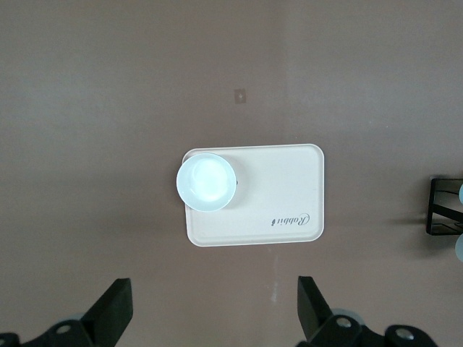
To pick up the white bowl, how wide is it across? (in inches)
=> 4.7 inches
Work out how far the white bowl is from the camera's viewpoint. (in inches)
=> 23.5 inches
Please compute the straight-line distance between the white bowl located at column 207, row 181 and the beige tray located at column 289, row 187. (in inches)
=> 7.1 inches
